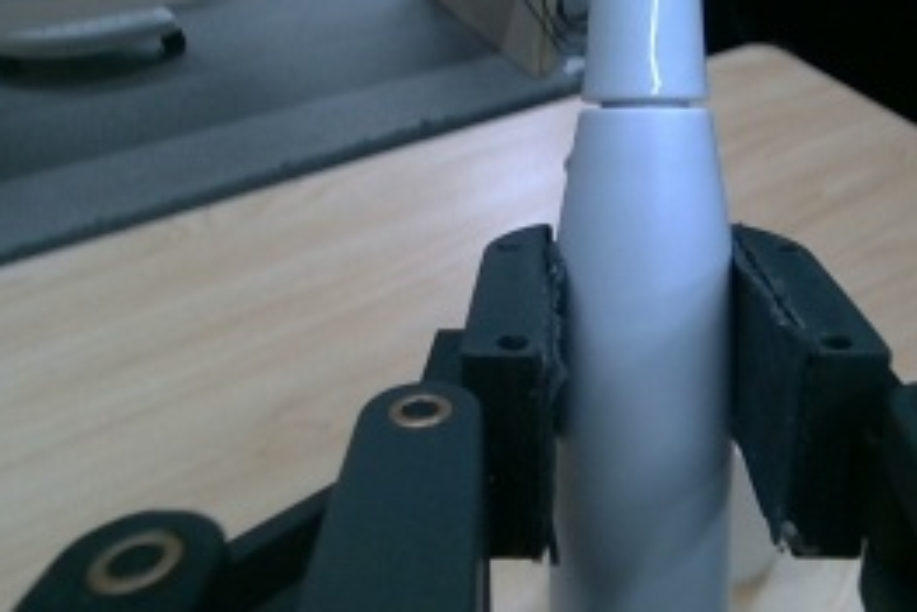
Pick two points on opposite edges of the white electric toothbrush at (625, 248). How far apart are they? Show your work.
Actual size ≈ 2.1 cm
Edges: (561, 247), (729, 250)
Size in the image = √((729 − 561)² + (250 − 247)²) = 168 px
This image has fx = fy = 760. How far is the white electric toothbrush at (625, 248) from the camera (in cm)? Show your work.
Distance from the camera = focal length × actual size / size in the image = 760 × 2.1 / 168 = 9.5 cm
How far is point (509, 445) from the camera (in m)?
0.076
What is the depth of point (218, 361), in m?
0.372
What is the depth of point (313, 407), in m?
0.356
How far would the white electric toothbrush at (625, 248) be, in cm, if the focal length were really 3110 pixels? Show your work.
Distance from the camera = focal length × actual size / size in the image = 3110 × 2.1 / 168 = 38.9 cm
